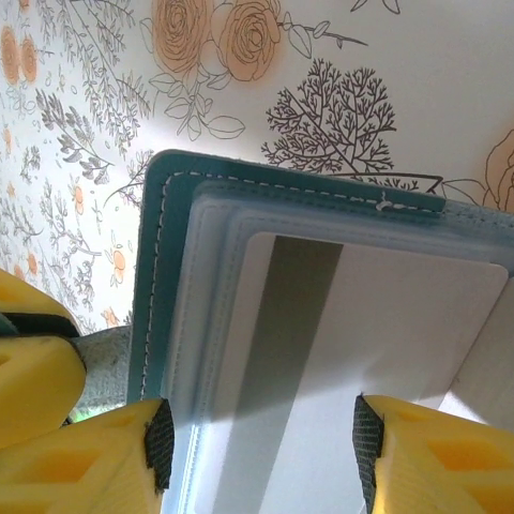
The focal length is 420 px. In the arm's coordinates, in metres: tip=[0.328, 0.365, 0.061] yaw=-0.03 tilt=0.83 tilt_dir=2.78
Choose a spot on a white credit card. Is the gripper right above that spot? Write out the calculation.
White credit card: pixel (342, 321)
Going straight down, the gripper lands at: (264, 416)
Gap right in the image: about 0.013 m
Gap up in the image: about 0.023 m
Image right, in the arm's axes = (cos(yaw), sin(yaw)) = (cos(-0.03), sin(-0.03)) = (1.000, -0.030)
Image up, in the arm's axes = (-sin(yaw), cos(yaw)) = (0.030, 1.000)
Move = gap right * image right + gap up * image up = 0.013 * (1.000, -0.030) + 0.023 * (0.030, 1.000) = (0.014, 0.023) m
Goal = tip + move = (0.328, 0.365) + (0.014, 0.023) = (0.342, 0.388) m
Length of the move = sqrt(0.014^2 + 0.023^2) = 0.027 m
Lined up (within 0.02 m)? 0.027 >= 0.02, so no
